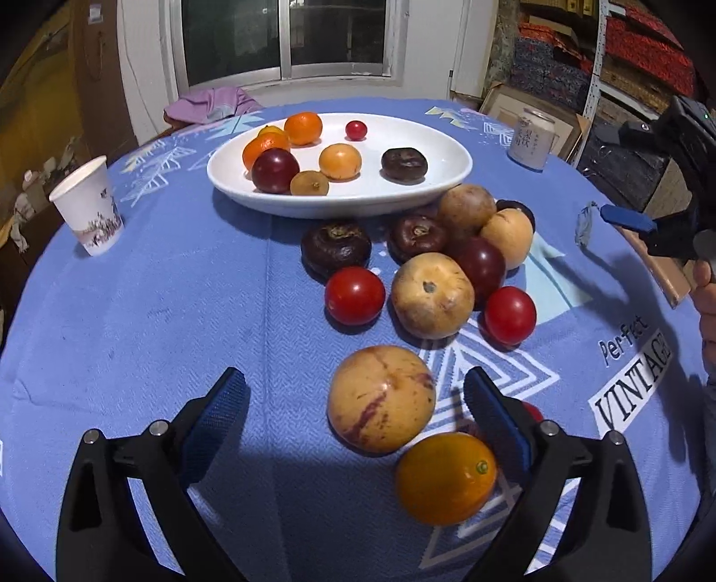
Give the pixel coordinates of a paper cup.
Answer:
(87,206)

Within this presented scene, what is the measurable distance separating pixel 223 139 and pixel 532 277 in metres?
0.452

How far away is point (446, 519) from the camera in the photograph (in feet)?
0.228

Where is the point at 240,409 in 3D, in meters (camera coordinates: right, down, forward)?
(-0.054, 0.055, 0.116)

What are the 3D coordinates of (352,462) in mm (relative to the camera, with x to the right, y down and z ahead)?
(0, 72, 103)

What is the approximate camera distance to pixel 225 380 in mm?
97

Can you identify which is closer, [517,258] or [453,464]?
[453,464]

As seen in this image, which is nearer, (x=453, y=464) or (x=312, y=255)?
(x=453, y=464)

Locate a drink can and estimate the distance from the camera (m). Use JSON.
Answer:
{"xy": [532, 139], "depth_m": 0.292}

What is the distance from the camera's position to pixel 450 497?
0.229 ft

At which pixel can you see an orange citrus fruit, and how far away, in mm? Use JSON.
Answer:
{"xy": [445, 478], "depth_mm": 74}

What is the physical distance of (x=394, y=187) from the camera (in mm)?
228

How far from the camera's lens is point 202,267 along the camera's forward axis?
17.4cm

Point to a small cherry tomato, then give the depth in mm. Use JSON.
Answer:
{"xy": [355, 130], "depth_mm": 300}

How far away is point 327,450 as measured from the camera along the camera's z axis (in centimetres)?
10.6

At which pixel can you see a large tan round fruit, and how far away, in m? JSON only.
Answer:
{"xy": [432, 294], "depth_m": 0.128}

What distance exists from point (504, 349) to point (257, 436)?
0.452 feet

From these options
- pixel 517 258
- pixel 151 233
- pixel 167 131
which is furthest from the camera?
pixel 167 131

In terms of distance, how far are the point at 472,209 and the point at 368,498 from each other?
17.5 cm

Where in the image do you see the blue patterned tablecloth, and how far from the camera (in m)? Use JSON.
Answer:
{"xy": [156, 313], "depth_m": 0.147}

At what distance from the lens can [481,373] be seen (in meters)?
0.101

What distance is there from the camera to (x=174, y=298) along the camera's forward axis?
0.510ft

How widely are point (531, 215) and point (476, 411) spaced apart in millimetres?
163
